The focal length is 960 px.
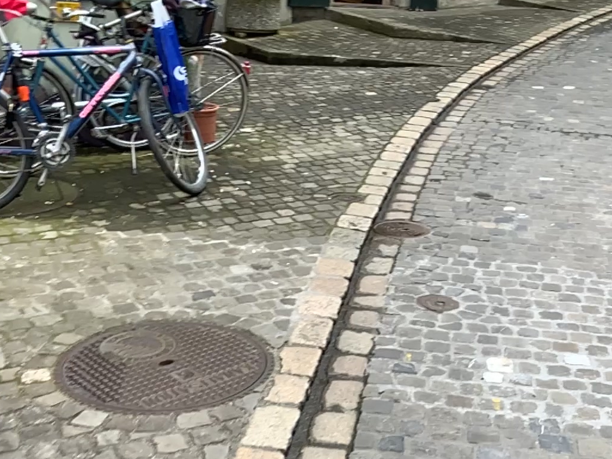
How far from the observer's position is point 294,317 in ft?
12.0

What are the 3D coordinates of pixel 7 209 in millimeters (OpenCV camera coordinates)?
(-1489, -95, 4861)

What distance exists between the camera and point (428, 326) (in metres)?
3.73

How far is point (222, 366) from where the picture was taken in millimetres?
3249

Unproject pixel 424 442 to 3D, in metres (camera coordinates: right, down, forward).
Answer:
(0.36, 0.66, 2.89)

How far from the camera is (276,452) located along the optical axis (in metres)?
2.74

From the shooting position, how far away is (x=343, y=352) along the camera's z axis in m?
3.47

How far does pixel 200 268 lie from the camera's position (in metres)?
4.15

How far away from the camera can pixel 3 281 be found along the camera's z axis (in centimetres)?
398

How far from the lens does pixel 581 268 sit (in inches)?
173

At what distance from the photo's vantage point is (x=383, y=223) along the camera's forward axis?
192 inches

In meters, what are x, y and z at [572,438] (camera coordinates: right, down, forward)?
(0.84, 0.66, 2.94)
